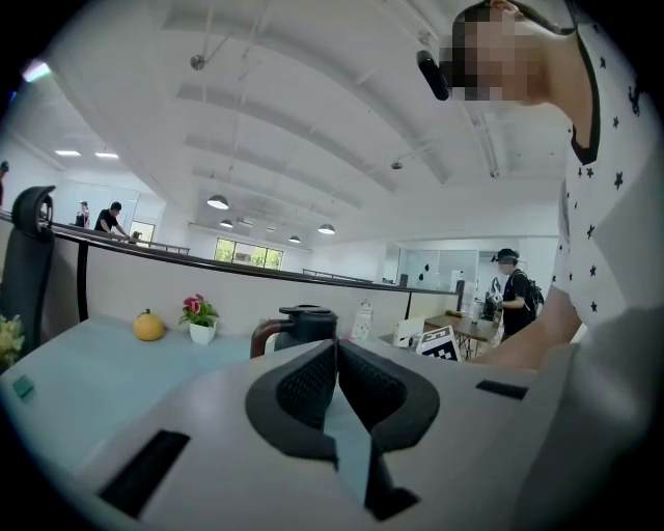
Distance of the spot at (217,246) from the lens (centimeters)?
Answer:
498.5 centimeters
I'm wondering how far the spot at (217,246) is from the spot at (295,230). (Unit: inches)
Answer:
118.3 inches
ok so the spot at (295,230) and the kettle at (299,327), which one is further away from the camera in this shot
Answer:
the spot at (295,230)
